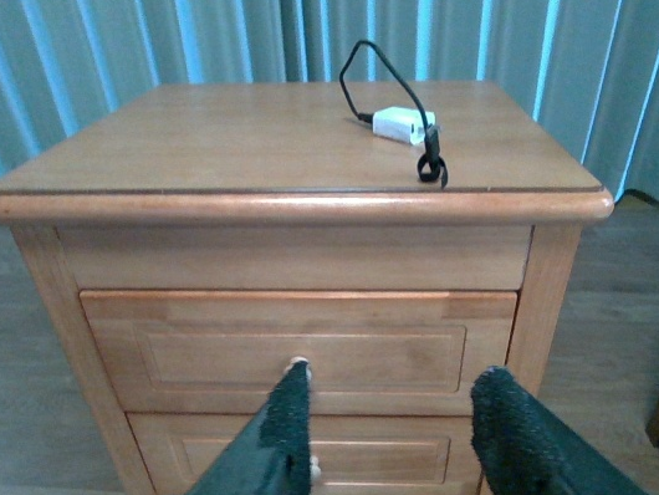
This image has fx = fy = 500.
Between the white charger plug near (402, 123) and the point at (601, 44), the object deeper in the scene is the point at (601, 44).
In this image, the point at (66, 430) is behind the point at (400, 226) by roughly 17.1 inches.
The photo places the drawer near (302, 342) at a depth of 17.1 inches.
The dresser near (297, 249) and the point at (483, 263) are 5.7 inches apart.
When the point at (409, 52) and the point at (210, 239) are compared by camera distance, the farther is the point at (409, 52).
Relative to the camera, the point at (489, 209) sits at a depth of 13.9 inches.
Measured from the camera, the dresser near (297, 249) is 15.4 inches away.
